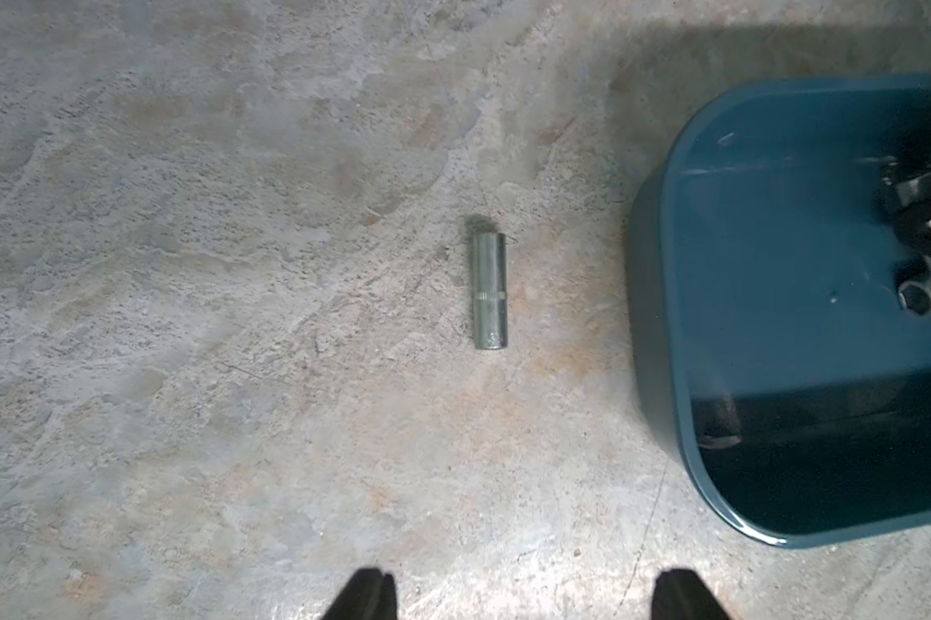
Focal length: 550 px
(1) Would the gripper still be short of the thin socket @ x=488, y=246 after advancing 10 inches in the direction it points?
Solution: No
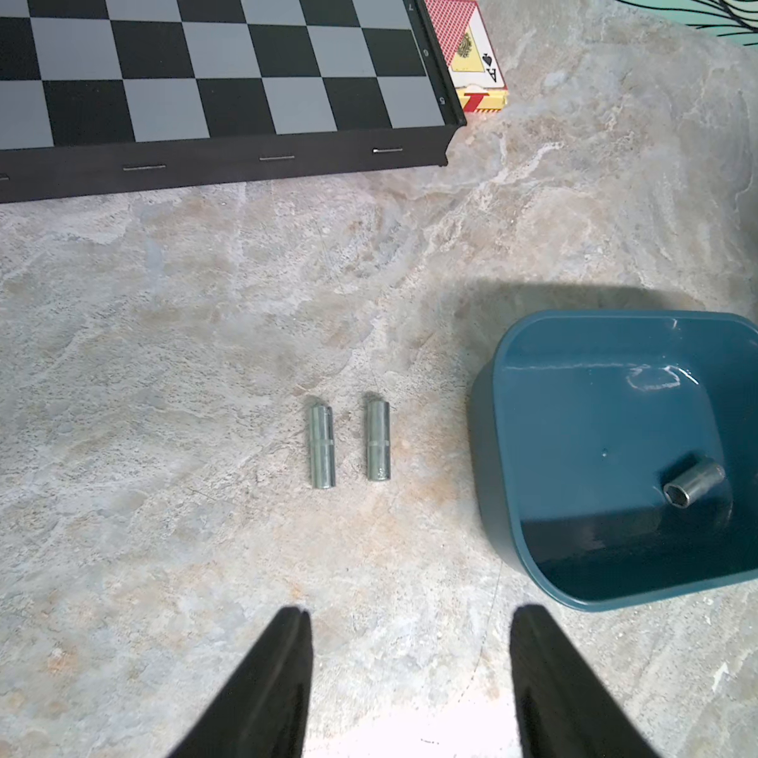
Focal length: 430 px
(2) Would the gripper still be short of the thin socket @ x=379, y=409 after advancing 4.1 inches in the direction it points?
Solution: Yes
